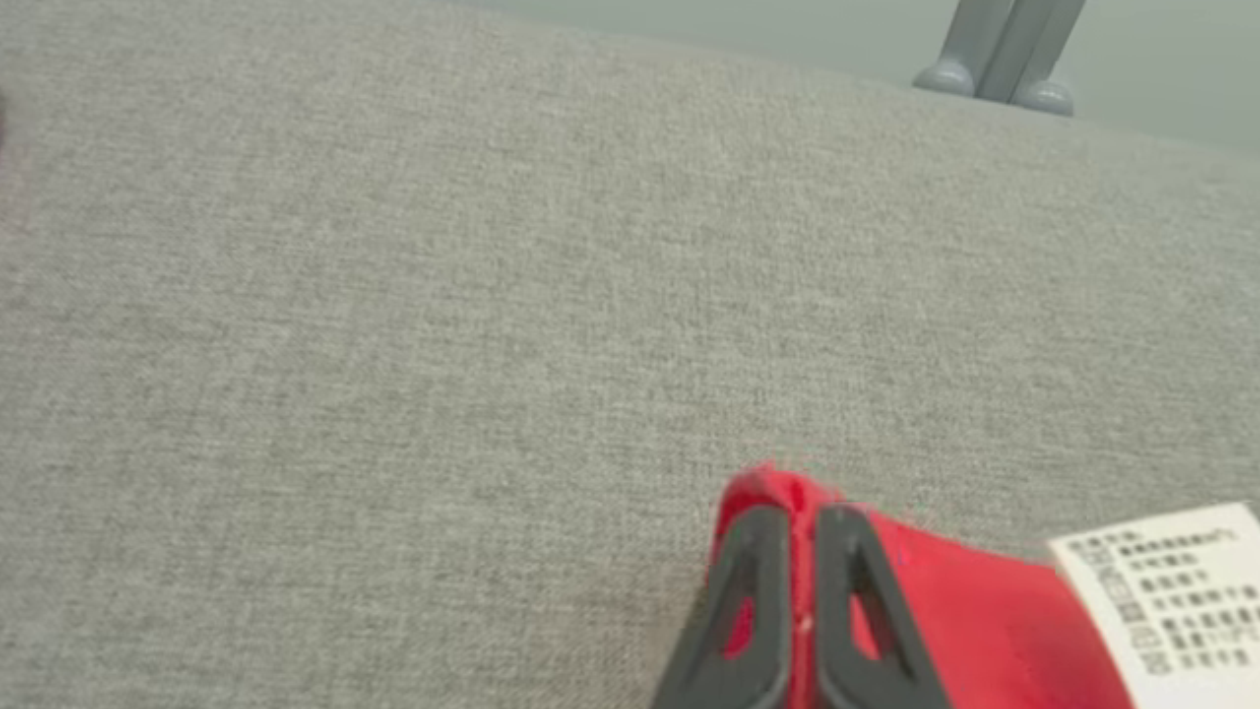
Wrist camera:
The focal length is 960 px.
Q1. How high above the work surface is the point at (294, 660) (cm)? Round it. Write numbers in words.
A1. zero centimetres

